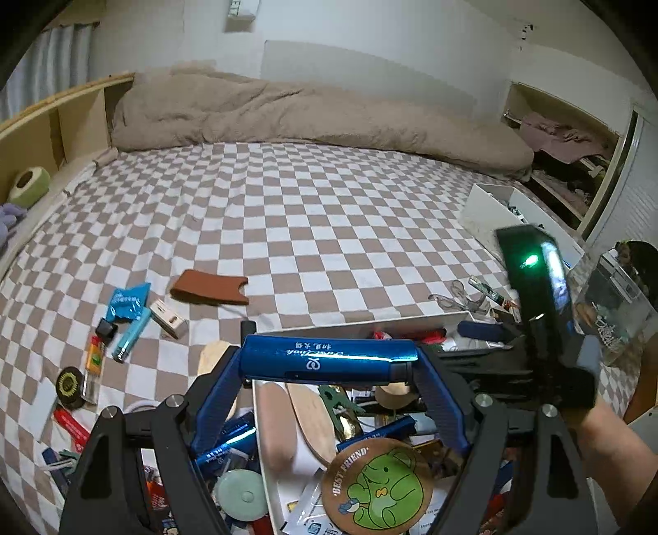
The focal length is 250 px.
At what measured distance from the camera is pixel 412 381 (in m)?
0.11

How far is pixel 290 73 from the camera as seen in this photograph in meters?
0.80

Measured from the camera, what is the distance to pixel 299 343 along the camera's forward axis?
4.29 inches

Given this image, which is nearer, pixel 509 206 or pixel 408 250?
pixel 408 250

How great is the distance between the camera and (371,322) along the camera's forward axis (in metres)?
0.26

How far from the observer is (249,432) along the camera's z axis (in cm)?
19.1

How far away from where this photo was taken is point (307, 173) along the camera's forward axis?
0.59 metres

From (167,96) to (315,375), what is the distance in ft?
3.15

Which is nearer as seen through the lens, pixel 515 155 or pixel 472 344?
pixel 472 344

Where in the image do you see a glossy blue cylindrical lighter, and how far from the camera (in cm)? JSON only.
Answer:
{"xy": [325, 359], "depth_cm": 10.4}

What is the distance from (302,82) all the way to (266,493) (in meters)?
1.17

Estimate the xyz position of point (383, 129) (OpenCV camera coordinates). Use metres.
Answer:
(0.207, -0.552, 0.779)

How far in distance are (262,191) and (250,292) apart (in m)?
0.28

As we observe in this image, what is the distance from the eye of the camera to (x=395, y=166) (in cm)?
74.9

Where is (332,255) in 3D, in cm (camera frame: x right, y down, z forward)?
(0.9, -4.4, 40.3)

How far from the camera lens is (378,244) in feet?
1.45

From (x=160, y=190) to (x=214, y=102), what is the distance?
43.4cm

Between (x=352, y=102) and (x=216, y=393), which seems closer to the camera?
(x=216, y=393)
